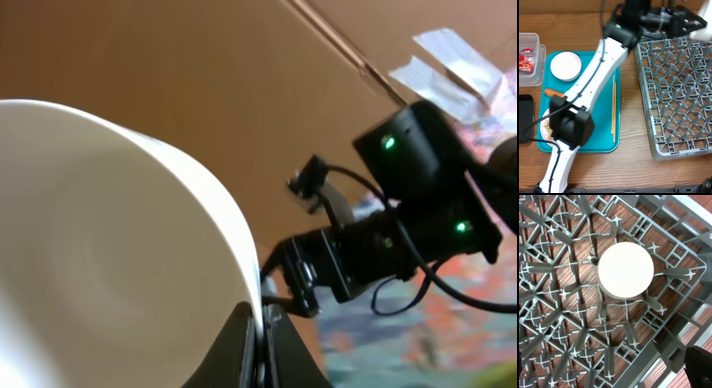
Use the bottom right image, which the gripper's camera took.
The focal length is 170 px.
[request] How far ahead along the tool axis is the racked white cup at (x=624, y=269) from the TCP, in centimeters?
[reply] 9.6 cm
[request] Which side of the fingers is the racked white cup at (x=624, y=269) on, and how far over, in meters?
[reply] 0.021 m to the right
